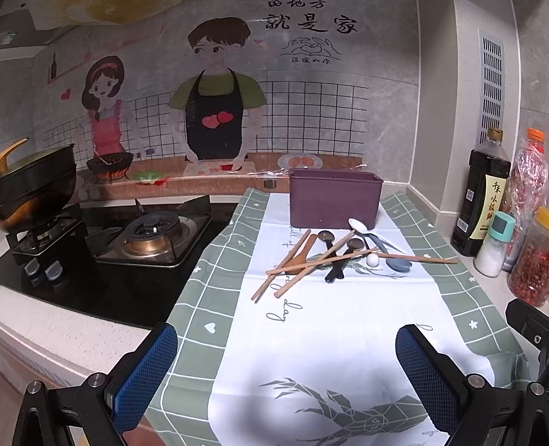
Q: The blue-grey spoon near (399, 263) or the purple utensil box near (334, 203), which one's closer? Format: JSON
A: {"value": "blue-grey spoon"}
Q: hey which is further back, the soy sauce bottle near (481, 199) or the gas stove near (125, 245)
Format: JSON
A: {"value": "gas stove"}
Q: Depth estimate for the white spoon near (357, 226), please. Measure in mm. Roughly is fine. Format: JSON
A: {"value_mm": 490}
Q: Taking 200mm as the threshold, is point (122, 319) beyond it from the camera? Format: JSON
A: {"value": true}
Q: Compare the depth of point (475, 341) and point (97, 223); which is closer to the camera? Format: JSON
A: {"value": "point (475, 341)"}
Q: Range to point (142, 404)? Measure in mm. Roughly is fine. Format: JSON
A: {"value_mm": 65}
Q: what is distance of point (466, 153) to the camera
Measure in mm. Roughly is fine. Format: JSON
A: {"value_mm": 424}
